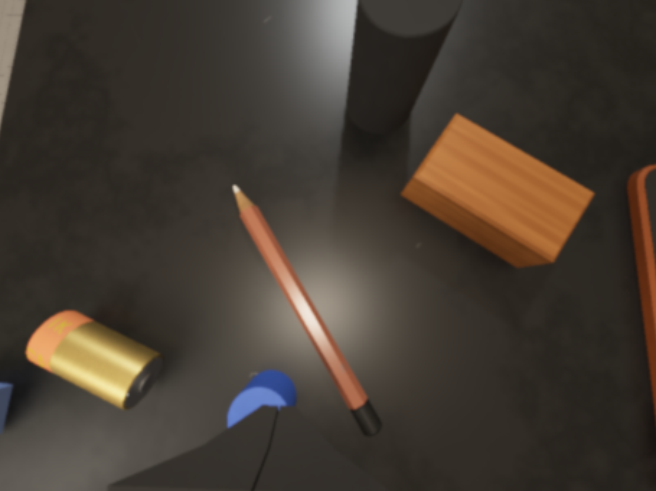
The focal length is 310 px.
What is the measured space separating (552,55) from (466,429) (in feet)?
0.671

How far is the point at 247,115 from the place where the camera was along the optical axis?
6.88 inches

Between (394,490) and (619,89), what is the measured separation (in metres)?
0.238

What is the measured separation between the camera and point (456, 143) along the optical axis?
0.144 m

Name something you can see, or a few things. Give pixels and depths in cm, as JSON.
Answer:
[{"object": "pencil", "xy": [309, 317], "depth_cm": 14.9}, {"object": "cylinder", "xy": [263, 393], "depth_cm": 12.4}, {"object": "battery", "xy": [95, 359], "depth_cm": 12.9}, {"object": "block", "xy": [498, 195], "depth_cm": 14.0}]

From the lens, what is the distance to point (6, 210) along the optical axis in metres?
0.165

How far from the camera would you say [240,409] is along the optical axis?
0.404 feet

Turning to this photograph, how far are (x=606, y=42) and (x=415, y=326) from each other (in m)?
0.190

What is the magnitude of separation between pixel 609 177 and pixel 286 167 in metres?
0.169

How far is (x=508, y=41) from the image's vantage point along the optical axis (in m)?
0.183

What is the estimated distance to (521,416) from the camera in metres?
0.152

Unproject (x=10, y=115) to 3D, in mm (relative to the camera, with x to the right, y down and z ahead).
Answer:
(-184, -75, 174)

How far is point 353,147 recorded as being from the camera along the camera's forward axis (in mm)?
172

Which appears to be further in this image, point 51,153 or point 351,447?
point 51,153

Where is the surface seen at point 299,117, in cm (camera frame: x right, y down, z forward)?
(-1.7, -7.2, 17.5)

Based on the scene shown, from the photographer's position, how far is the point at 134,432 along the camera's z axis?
14.8cm
